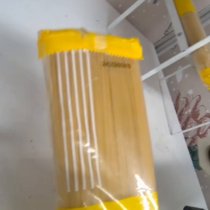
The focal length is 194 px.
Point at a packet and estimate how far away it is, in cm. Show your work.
Location: (100, 134)
Edges: (55, 169), (153, 159)
Size in the image = √((153 − 55)² + (169 − 159)²) = 99 px
True size ≈ 7.0 cm
Depth = focal length × true size ÷ size in the image = 194 × 7.0 ÷ 99 = 13.7 cm
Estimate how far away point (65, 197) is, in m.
0.118
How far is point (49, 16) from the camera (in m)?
0.343
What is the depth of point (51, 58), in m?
0.127
